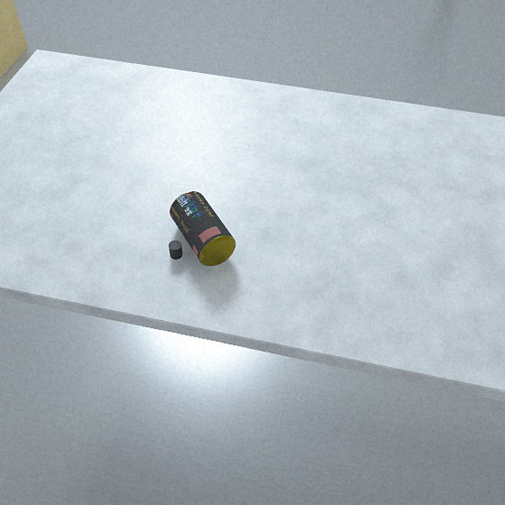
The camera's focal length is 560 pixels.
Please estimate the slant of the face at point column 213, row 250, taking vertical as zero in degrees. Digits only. 1
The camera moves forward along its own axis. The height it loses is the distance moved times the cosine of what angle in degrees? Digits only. 39
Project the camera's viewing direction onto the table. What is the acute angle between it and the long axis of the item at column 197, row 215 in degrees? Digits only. 31
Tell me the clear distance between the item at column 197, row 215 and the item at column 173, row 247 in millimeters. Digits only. 10
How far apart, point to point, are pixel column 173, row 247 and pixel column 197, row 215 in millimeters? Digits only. 67
